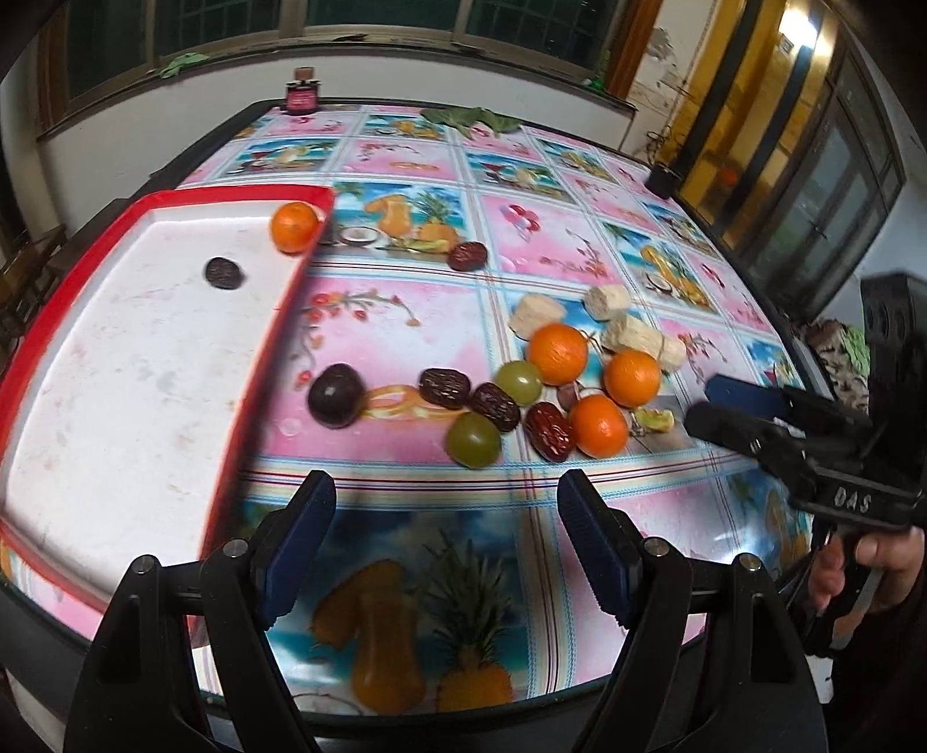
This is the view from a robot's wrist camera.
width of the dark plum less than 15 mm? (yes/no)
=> no
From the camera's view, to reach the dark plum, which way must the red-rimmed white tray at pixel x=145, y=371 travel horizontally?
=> right
